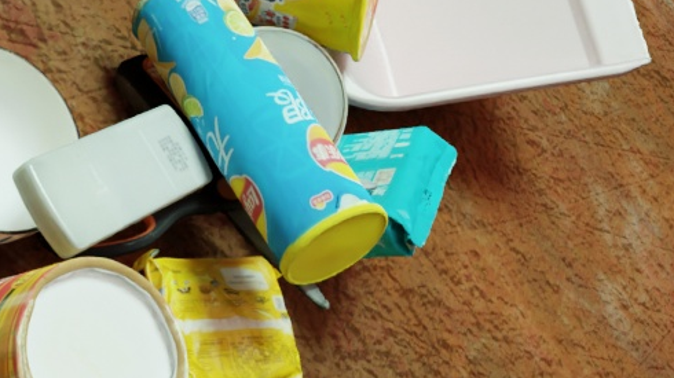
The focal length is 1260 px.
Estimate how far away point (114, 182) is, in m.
0.728
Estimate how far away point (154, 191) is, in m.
0.804
